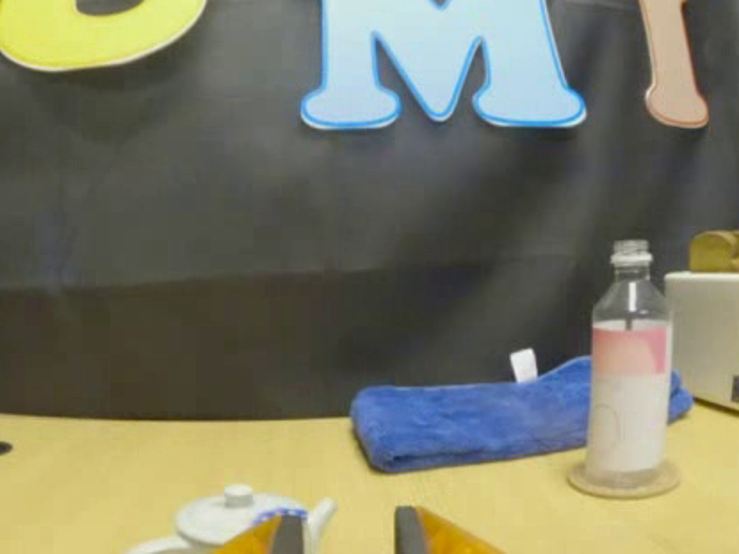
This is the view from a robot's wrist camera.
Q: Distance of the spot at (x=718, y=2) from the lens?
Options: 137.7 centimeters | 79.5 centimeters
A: 79.5 centimeters
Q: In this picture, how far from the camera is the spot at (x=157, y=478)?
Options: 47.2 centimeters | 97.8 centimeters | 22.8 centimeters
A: 47.2 centimeters
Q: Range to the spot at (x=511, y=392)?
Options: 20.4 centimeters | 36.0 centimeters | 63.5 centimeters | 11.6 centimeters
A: 63.5 centimeters
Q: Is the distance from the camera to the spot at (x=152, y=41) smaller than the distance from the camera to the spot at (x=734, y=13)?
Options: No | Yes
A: Yes
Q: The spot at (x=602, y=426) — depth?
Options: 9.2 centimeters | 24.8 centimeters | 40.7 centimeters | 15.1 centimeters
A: 40.7 centimeters
